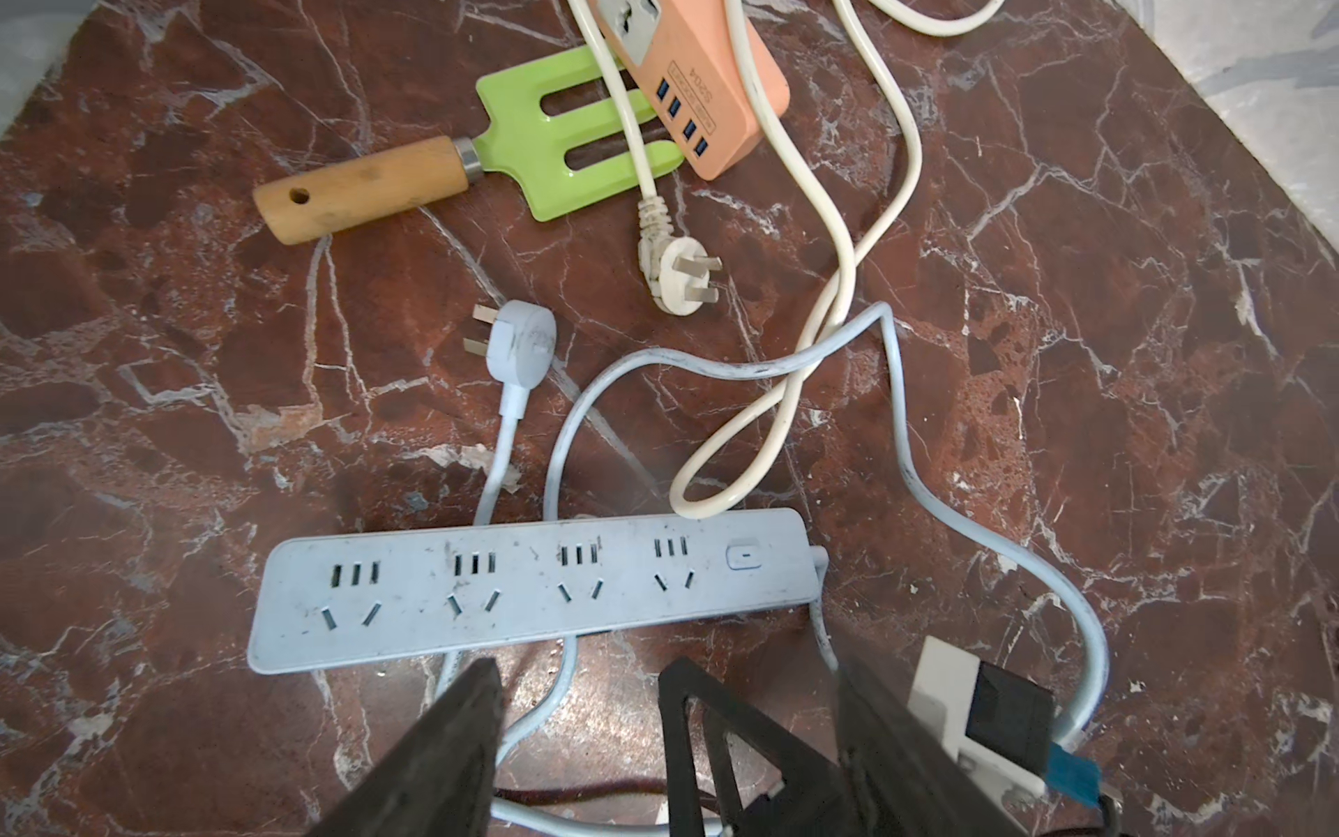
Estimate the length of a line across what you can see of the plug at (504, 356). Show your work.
Real span ~ 4.3 cm
Edges: (464, 344), (547, 369)
Apparent span = sqrt((547 - 464)**2 + (369 - 344)**2) = 87 px
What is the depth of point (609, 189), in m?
0.239
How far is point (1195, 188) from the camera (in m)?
0.357
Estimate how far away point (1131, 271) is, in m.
0.342
